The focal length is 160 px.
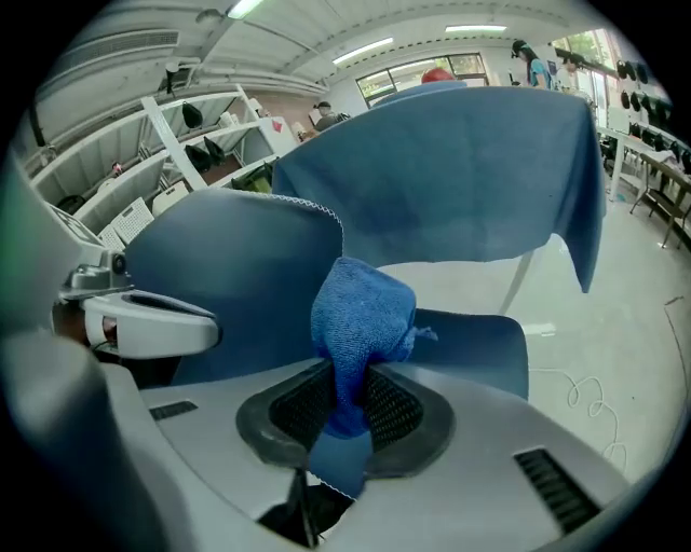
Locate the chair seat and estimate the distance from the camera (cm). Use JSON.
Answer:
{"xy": [474, 344], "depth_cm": 23.4}

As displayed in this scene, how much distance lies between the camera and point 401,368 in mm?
87

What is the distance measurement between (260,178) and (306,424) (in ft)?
6.477

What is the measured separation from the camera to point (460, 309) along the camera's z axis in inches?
11.63

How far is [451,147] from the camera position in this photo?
18.2 centimetres

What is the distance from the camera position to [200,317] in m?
0.096

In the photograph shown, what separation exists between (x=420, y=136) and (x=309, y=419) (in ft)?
1.118

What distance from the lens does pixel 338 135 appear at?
218mm

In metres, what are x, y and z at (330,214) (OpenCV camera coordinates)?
(-0.030, -0.112, 0.278)

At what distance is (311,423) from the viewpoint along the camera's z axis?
0.074m

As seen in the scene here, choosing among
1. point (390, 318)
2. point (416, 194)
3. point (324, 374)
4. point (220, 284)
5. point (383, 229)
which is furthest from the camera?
point (383, 229)

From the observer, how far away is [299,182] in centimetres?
29.9

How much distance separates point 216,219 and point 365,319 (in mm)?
256

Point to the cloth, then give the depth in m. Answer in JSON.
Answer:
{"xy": [358, 325], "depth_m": 0.101}

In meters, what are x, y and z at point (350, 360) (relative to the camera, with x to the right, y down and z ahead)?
(0.002, 0.051, 0.091)

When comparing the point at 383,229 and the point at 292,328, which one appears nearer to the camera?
the point at 292,328

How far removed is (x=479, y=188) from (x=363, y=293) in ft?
0.940

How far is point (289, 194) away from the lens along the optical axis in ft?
1.053

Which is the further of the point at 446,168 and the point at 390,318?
the point at 446,168
